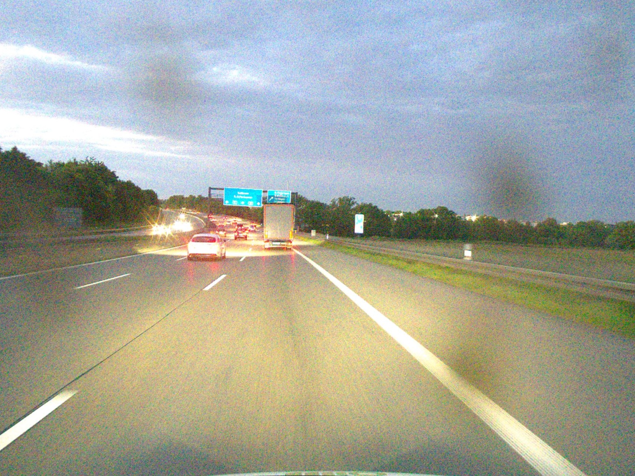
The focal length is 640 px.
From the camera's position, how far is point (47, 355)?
7928 mm

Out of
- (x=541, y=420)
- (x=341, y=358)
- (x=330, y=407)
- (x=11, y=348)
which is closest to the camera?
(x=541, y=420)

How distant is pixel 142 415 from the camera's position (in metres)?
5.41

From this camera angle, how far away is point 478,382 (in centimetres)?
673

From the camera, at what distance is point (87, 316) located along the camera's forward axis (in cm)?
1163

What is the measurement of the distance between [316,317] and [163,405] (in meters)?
6.39

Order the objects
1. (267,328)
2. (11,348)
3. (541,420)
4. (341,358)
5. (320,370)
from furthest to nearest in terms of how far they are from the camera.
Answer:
(267,328) → (11,348) → (341,358) → (320,370) → (541,420)

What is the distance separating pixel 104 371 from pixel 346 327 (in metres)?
4.74

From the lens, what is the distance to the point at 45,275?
22942 millimetres

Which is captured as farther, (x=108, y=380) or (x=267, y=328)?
(x=267, y=328)

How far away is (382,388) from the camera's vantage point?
6.46 m

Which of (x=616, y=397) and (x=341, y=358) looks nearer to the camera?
(x=616, y=397)

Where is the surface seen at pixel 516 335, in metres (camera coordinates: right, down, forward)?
(3.11, 1.45, 10.08)

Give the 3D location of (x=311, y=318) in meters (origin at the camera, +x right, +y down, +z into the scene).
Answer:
(-0.11, 1.42, 11.92)

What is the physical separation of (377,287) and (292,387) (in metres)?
12.3

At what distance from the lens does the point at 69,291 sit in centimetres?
1664

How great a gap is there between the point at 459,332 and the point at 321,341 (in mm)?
2550

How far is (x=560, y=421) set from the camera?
538cm

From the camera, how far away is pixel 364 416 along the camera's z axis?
551 centimetres

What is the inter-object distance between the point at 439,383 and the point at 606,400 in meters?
1.57

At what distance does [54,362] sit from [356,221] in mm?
48431

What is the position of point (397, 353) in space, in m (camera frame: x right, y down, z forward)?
(1.04, 1.44, 8.42)

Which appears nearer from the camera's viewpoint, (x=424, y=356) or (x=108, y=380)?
(x=108, y=380)
